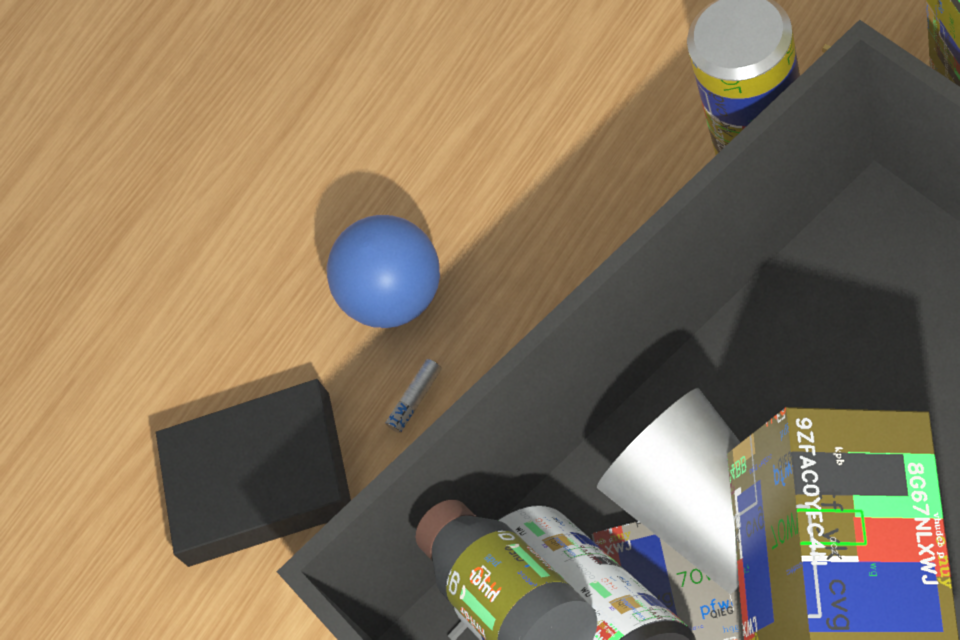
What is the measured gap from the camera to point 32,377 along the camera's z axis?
1.080 meters

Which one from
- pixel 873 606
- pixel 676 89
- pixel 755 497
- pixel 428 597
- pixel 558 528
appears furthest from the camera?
pixel 676 89

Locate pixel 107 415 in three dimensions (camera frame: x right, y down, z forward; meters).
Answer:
(-0.220, 0.056, 1.055)

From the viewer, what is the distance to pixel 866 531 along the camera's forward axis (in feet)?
2.538

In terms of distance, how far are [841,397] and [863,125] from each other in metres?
0.148

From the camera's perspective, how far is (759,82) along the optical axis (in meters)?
0.897

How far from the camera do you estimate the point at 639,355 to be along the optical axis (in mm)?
949

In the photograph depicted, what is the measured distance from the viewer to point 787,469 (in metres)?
0.782

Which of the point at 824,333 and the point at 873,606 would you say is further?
the point at 824,333

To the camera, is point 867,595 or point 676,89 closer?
point 867,595

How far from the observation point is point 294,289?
106.1cm

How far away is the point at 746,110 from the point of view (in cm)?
91.7

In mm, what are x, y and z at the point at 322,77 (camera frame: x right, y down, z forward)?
(-99, -153, 1127)

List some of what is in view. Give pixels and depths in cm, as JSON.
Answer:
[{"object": "cup", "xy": [682, 485], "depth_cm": 84.9}, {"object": "battery", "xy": [413, 395], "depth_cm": 99.7}]

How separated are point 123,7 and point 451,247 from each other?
316 millimetres

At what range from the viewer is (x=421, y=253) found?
991 millimetres

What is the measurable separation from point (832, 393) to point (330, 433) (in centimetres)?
27.5

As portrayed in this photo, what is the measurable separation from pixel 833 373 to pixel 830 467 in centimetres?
17.4
